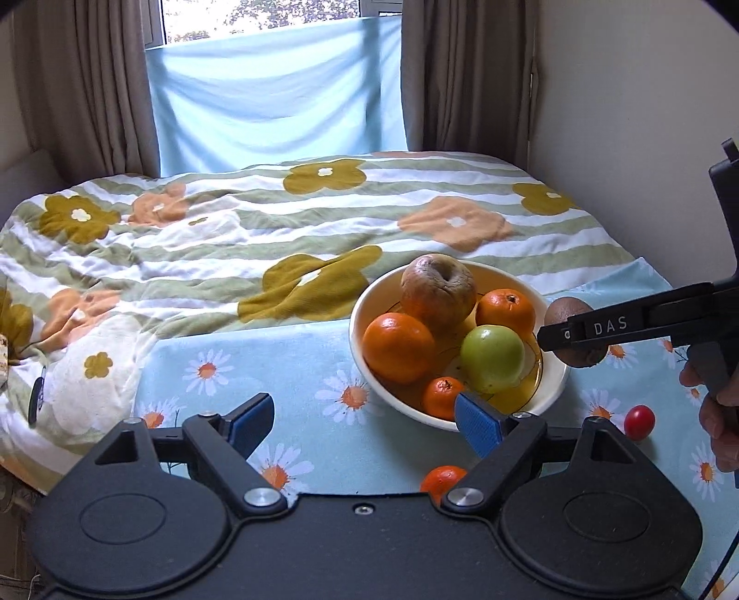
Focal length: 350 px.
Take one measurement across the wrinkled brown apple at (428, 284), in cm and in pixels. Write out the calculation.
Physical span ≈ 6.9 cm
Edge pixels: (406, 267), (467, 316)
Apparent span = sqrt((467 - 406)^2 + (316 - 267)^2) = 78 px
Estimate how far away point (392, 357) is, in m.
0.25
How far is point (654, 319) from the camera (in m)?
0.11
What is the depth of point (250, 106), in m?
1.20
